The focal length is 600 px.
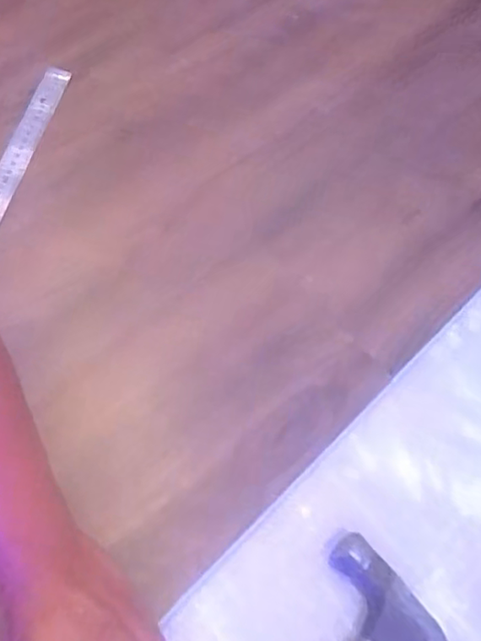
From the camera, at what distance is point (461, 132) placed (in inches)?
26.23

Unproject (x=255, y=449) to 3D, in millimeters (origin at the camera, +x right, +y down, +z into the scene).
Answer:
(8, 100, 533)

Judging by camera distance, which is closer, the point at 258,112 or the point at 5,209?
the point at 5,209

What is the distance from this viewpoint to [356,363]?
0.580 metres

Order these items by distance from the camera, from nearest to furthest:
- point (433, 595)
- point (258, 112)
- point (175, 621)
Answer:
point (175, 621) < point (433, 595) < point (258, 112)

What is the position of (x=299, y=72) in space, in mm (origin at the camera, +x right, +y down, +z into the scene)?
(67, -286, 655)

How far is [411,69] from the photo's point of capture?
0.690 meters

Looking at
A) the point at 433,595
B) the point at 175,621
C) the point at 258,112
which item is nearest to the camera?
the point at 175,621

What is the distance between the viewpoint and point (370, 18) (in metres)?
0.705

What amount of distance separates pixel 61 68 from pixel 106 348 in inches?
12.65

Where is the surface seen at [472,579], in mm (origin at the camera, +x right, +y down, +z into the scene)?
(176, 193, 559)

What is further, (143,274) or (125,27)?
(125,27)

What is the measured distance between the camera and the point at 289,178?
0.622m

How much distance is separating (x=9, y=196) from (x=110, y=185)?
0.101 metres

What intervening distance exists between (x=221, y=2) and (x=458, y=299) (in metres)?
0.429

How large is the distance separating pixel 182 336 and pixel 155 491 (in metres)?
0.129

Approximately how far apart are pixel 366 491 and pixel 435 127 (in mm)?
383

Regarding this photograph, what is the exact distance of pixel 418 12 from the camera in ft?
2.359

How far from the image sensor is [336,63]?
0.670 m

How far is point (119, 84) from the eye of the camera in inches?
24.28

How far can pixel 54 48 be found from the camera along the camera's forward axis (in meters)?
0.613

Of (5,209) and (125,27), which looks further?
(125,27)

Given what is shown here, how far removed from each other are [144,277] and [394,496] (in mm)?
281
